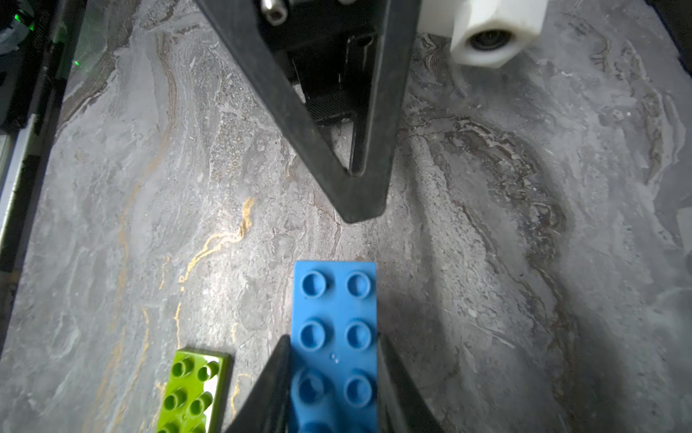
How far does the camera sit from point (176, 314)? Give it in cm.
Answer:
about 16.4 centimetres
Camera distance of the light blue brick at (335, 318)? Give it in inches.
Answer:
about 3.4 inches
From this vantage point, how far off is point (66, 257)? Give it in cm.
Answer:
about 17.7 centimetres
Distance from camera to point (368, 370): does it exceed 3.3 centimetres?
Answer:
yes
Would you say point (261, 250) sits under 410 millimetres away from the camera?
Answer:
yes
